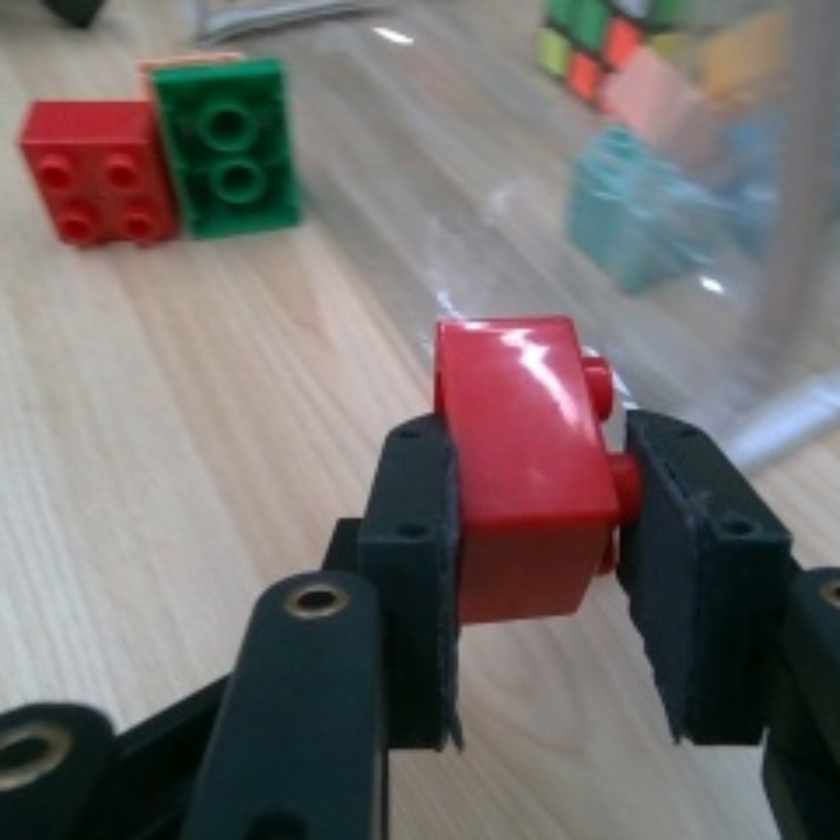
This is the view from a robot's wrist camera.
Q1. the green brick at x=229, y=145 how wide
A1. approx. 3.0 cm

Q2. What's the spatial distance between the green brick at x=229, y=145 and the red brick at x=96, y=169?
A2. approx. 3.4 cm

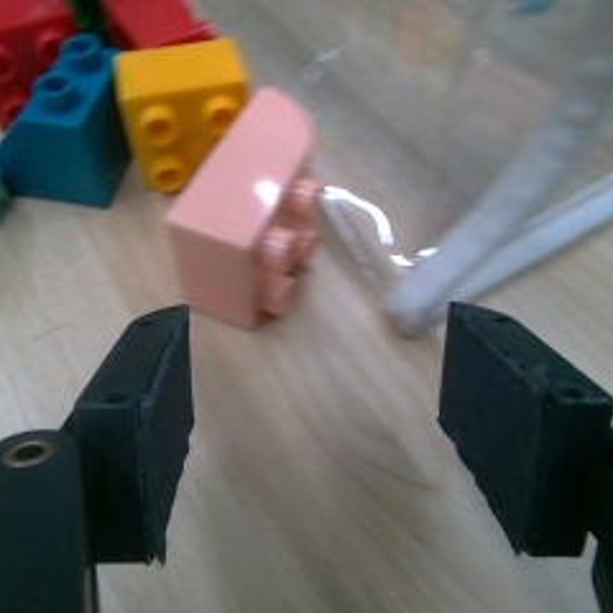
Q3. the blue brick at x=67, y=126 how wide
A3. approx. 2.9 cm

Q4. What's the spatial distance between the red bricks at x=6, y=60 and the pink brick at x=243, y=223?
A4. approx. 9.5 cm

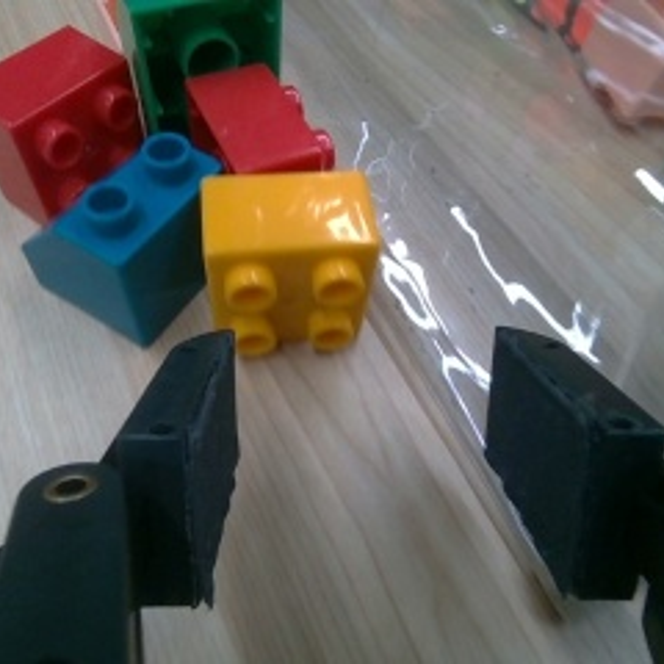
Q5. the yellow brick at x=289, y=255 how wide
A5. approx. 3.1 cm

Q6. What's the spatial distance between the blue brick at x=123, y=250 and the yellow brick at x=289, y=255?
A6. approx. 3.0 cm

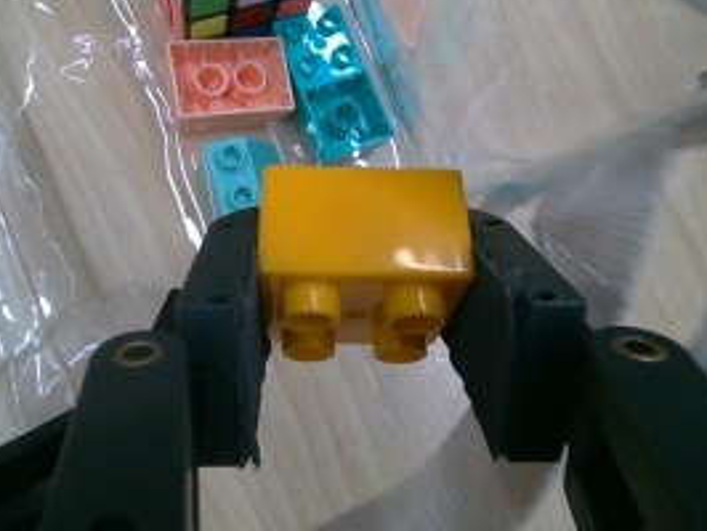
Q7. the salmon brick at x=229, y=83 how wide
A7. approx. 4.6 cm

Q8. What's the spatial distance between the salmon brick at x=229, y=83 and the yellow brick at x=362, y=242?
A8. approx. 16.0 cm

